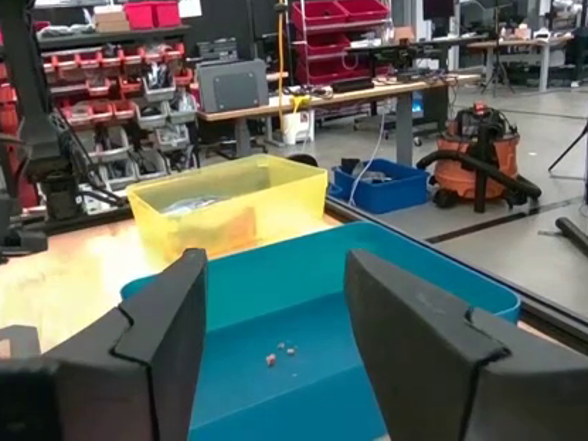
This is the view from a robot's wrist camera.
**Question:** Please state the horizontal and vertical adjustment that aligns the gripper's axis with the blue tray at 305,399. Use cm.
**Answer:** Right 3.2 cm, down 15.3 cm

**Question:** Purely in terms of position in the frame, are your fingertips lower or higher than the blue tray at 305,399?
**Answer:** Higher

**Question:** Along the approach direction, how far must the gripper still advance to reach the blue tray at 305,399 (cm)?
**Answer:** Around 11.1 cm

